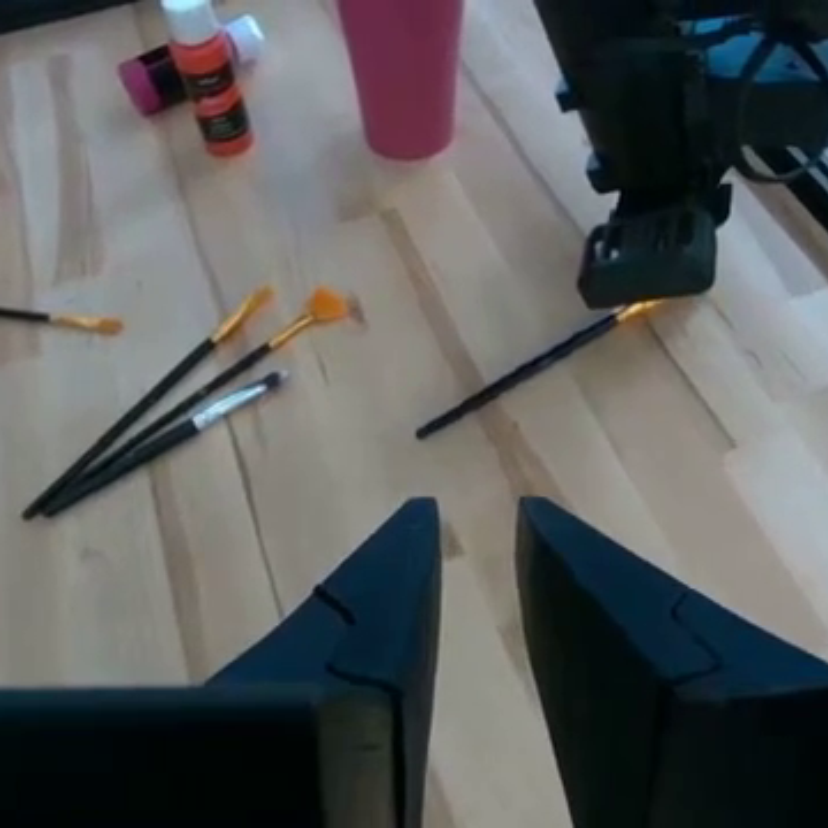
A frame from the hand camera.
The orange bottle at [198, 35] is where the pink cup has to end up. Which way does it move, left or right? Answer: left
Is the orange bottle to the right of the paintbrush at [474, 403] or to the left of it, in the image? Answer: left
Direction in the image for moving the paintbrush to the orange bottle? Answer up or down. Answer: up
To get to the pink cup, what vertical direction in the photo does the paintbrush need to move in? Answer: up
